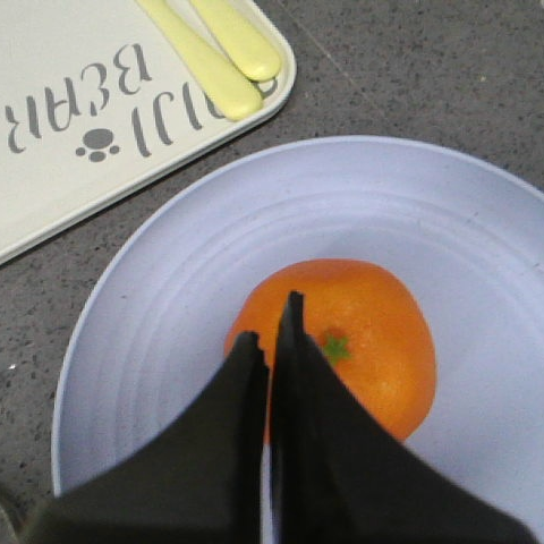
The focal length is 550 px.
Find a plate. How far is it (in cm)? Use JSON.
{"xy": [532, 306], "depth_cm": 23.3}
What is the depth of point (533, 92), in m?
0.287
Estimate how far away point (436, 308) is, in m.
0.240
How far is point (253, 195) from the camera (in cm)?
24.2
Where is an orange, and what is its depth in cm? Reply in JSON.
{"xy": [363, 316], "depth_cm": 17.7}
